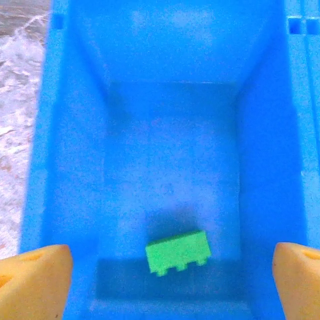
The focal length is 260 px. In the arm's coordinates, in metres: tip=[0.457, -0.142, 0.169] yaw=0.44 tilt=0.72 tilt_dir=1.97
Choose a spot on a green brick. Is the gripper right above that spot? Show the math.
Green brick: at (177, 252)
Where the gripper would land: (166, 244)
Offset right in the picture ≈ 0.008 m
Offset up in the picture ≈ -0.006 m
Picture right, in the arm's axes = (cos(yaw), sin(yaw)) = (cos(0.44), sin(0.44)) = (0.905, 0.426)
Picture up, in the arm's axes = (-sin(yaw), cos(yaw)) = (-0.426, 0.905)
Move = offset right · picture right + offset up · picture up = 0.008 · (0.905, 0.426) + (-0.006) · (-0.426, 0.905) = (0.010, -0.002) m
New position = tip + move = (0.457, -0.142) + (0.010, -0.002) = (0.467, -0.144) m
Length of the move = √(0.010² + (-0.002)²) = 0.010 m
Lined up (within 0.02 m)? 0.010 < 0.02, so yes
